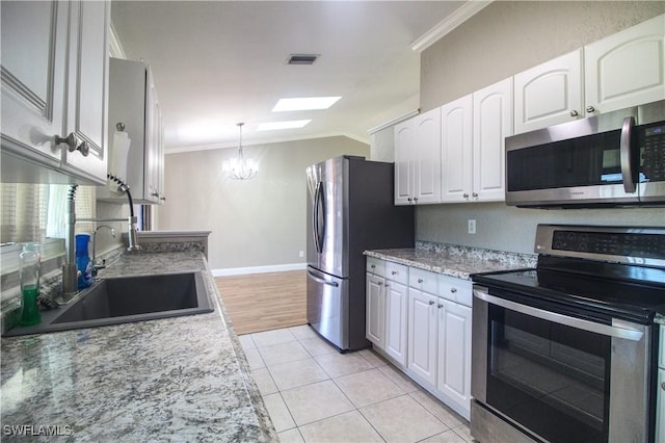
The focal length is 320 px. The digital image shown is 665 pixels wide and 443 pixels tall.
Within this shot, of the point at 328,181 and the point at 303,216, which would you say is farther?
the point at 303,216

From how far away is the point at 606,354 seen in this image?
3.99ft

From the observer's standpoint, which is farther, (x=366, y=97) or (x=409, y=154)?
(x=366, y=97)

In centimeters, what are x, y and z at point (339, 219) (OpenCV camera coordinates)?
(6, -1, 292)

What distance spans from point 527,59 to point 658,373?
1.96 meters

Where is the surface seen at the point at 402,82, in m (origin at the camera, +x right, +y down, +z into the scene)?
(0.89, -1.76, 4.05)

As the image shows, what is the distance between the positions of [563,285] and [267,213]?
19.6ft

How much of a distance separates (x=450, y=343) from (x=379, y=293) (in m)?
0.83

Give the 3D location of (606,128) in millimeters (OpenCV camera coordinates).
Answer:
(1200, -408, 1404)

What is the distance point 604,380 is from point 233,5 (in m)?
2.75

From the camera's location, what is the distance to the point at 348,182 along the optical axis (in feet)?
9.36

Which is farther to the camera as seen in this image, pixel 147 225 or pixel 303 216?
pixel 303 216

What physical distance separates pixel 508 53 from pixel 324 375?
9.12 ft

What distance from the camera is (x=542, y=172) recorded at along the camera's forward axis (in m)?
1.68

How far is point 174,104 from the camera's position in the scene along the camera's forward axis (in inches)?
146

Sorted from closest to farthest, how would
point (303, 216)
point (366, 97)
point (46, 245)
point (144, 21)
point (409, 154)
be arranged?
point (46, 245)
point (144, 21)
point (409, 154)
point (366, 97)
point (303, 216)

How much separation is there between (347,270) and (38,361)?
2.28 metres

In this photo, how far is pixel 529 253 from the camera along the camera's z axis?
2.06m

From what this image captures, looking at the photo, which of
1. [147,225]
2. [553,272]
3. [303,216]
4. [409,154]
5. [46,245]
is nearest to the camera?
[46,245]

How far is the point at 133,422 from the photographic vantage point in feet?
1.76

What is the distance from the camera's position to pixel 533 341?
1.48 metres

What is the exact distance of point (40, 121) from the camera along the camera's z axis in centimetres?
58

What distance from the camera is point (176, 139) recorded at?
554cm
